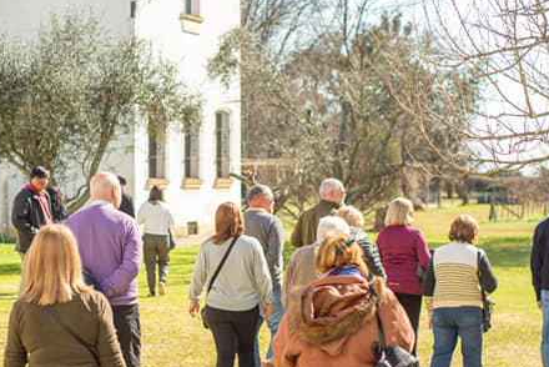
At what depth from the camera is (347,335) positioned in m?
5.99

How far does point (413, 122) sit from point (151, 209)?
11.9 metres

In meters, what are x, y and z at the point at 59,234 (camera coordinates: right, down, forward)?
(-1.11, 0.26, 6.04)

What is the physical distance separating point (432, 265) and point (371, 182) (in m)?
25.1

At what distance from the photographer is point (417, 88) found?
8234mm

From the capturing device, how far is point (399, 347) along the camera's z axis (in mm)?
6081

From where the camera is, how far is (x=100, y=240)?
8.89 metres

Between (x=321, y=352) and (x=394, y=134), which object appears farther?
(x=394, y=134)

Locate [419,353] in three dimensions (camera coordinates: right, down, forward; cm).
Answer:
(193, 227, 1581)

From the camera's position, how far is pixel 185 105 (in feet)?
98.1

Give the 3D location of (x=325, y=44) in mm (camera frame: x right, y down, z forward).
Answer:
(2452, -6793, 57899)

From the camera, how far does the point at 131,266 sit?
8912mm

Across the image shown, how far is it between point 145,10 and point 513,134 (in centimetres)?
2873

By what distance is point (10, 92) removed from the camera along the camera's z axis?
84.1 ft

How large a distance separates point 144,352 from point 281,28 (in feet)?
145

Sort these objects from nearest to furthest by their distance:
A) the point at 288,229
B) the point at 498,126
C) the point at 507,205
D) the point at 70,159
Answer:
the point at 498,126
the point at 70,159
the point at 288,229
the point at 507,205

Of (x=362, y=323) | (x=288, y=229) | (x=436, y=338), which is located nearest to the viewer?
(x=362, y=323)

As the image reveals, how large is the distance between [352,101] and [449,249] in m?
24.1

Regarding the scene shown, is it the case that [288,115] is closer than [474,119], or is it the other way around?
[474,119]

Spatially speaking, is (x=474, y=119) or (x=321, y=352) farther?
(x=474, y=119)

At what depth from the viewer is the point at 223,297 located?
1069cm

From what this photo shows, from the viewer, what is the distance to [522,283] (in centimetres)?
2511

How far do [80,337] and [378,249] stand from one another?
20.5 feet
